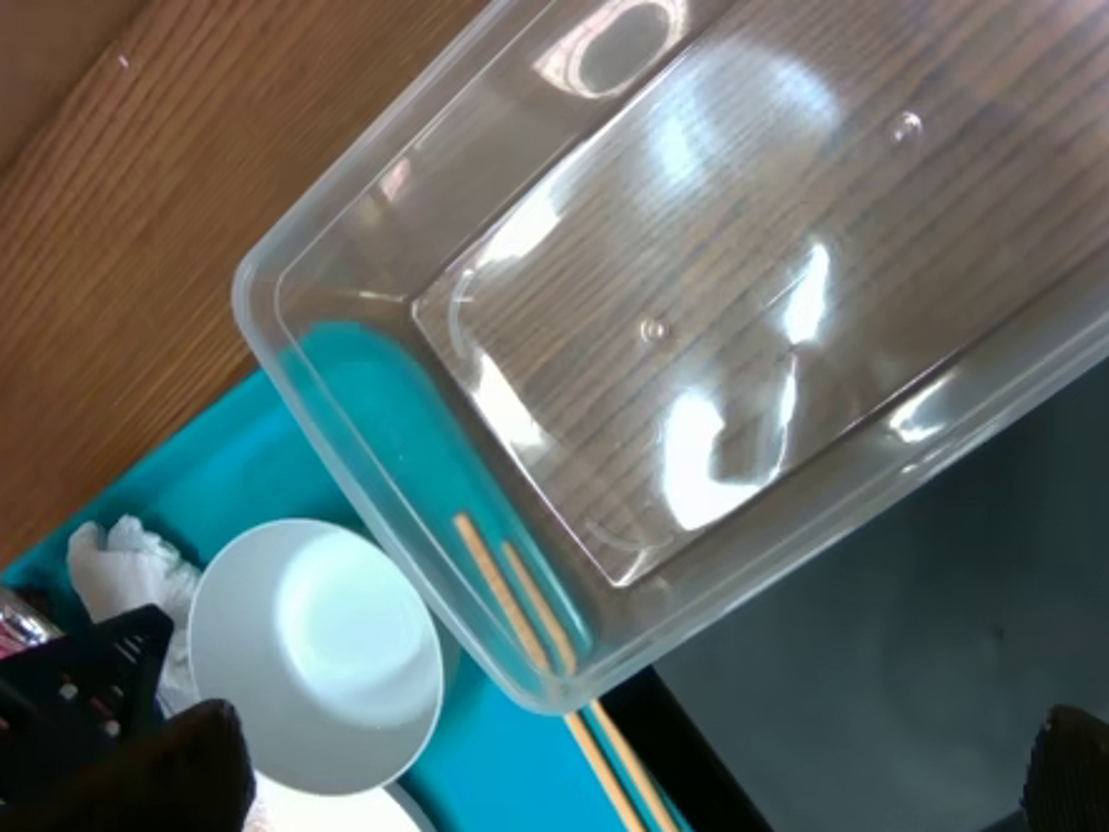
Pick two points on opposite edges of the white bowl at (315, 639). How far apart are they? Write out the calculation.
Real size ≈ 12.4 cm
Edge pixels: (230, 543), (404, 767)
Size in pixels = √((404 − 230)² + (767 − 543)²) = 284 px
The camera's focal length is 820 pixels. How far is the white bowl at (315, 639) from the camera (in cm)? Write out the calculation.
Depth = focal length × real size / size in pixels = 820 × 12.4 / 284 = 35.8 cm
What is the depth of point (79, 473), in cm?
42.0
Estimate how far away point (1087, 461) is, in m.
0.30
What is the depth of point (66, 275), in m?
0.41
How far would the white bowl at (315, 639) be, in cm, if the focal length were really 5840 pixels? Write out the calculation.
Depth = focal length × real size / size in pixels = 5840 × 12.4 / 284 = 255.0 cm
